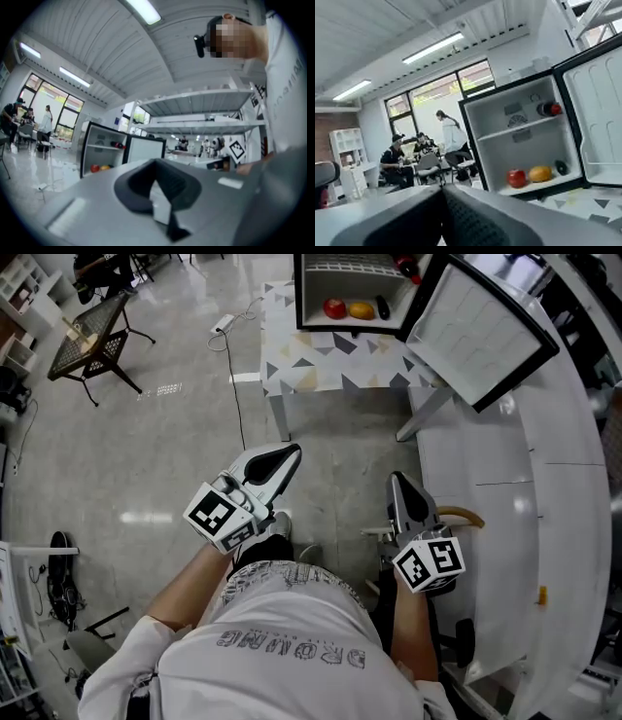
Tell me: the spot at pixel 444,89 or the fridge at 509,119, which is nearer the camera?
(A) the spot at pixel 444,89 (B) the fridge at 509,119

B

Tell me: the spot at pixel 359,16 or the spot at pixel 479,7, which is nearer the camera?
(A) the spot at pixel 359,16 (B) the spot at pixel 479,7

A

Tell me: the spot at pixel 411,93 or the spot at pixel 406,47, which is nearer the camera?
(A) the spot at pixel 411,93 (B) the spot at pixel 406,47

B

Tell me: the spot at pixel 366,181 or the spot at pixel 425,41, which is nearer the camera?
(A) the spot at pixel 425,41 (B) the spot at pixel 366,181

A

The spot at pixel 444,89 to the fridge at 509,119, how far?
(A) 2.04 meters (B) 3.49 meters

B

